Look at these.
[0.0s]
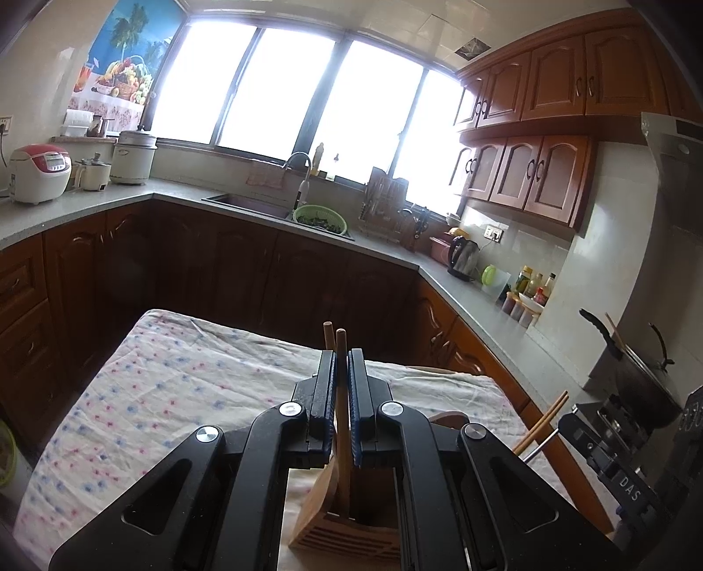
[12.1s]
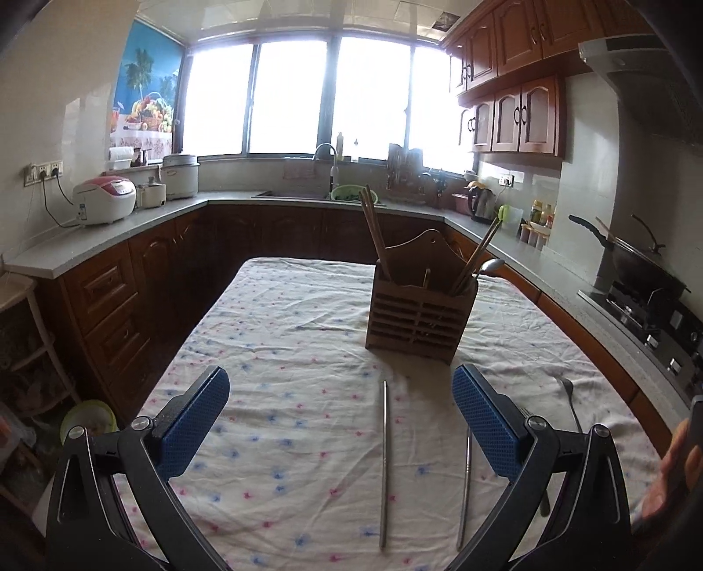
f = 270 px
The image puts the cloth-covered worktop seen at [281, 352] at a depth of 38.6 cm.
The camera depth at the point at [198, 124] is 185.9 cm.
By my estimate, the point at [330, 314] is 49.4 cm from the camera.
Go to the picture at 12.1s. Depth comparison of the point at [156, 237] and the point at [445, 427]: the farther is the point at [156, 237].
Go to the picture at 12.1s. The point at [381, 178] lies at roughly 186.4 cm from the camera.
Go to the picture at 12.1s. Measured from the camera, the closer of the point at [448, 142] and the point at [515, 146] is the point at [515, 146].
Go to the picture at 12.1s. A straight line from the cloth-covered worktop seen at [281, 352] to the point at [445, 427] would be 24.9 cm long.
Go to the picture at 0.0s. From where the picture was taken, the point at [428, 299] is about 117.0 cm away.
